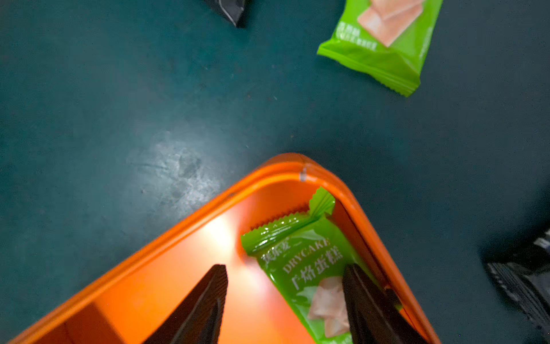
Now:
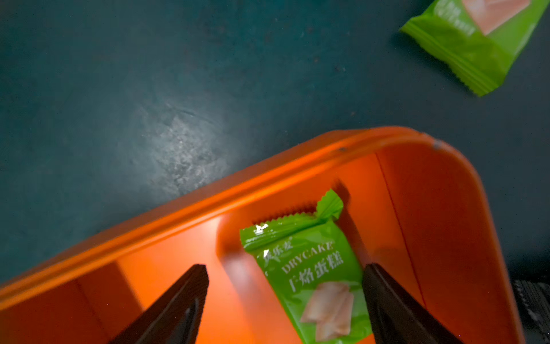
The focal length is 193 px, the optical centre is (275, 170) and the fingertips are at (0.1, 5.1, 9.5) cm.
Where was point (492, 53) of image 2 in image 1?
[401, 60]
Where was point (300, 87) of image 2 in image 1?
[239, 122]
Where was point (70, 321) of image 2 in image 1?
out of view
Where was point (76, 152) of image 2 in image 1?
[53, 219]
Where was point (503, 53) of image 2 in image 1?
[410, 58]
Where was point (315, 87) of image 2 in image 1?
[253, 119]
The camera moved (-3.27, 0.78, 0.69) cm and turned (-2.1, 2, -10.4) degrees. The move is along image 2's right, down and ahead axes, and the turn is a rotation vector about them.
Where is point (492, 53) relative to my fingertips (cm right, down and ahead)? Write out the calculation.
Same point in image 1: (401, 60)
Lens distortion: small
Corrected for the turn = (401, 60) rotated by (2.1, -2, 10.4) degrees = (412, 77)
Disparity in x = 412 - 492 = -80 px
Pixels from centre = 412 - 275 = 137 px
Depth = (focal length × move right - pixels from centre × move ahead) / disparity = (193 × (-3.27) - 137 × 0.69) / (-80) = (-631.11 - 94.53) / (-80) = -725.64 / (-80) = 9.1 cm
Right of the camera ≈ 10.3 cm
Down from the camera ≈ -5.1 cm
Offset = (right, down, depth) - fingertips = (10.3, -5.1, 9.1) - (0.1, 5.1, 9.5) = (10.2, -10.2, -0.4) cm
Is that point where the fingertips would close? no
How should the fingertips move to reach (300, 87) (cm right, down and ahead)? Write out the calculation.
Same point in image 1: (239, 122)
Lens distortion: small
Corrected for the turn = (239, 122) rotated by (2.1, -2, 10.4) degrees = (242, 108)
Disparity in x = 242 - 300 = -58 px
Pixels from centre = 242 - 275 = -33 px
Depth = (focal length × move right - pixels from centre × move ahead) / disparity = (193 × (-3.27) - (-33) × 0.69) / (-58) = (-631.11 - (-22.77)) / (-58) = -608.34 / (-58) = 10.5 cm
Right of the camera ≈ 1.3 cm
Down from the camera ≈ -4.2 cm
Offset = (right, down, depth) - fingertips = (1.3, -4.2, 10.5) - (0.1, 5.1, 9.5) = (1.2, -9.3, 1.0) cm
Is that point where the fingertips would close? no
